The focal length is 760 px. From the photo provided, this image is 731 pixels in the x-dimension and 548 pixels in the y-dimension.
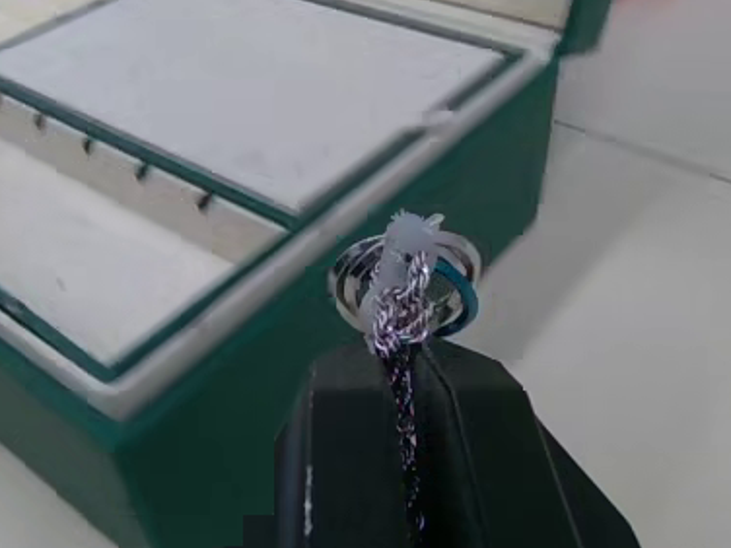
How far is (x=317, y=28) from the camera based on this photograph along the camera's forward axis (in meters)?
0.249

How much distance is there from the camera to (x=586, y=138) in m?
0.299

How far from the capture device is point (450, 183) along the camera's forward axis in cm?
20.0

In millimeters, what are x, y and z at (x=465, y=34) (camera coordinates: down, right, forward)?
(-74, 31, 238)

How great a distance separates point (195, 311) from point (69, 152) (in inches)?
3.78

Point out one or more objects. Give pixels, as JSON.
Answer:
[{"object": "thin silver chain", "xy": [399, 341]}]

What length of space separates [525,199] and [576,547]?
19.7 centimetres

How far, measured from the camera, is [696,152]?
291 millimetres

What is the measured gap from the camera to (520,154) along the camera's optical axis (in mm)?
232

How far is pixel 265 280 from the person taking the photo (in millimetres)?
155

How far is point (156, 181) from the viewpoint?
0.195m

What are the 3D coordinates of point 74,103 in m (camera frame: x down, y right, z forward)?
(-0.050, -0.085, 0.219)

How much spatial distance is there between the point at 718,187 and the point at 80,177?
0.216 meters

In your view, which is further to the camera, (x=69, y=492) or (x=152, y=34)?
(x=152, y=34)

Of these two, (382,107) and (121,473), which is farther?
(382,107)

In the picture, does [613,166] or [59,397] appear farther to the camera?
[613,166]

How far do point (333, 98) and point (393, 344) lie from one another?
13.6 cm

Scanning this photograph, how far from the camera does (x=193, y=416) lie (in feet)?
0.476
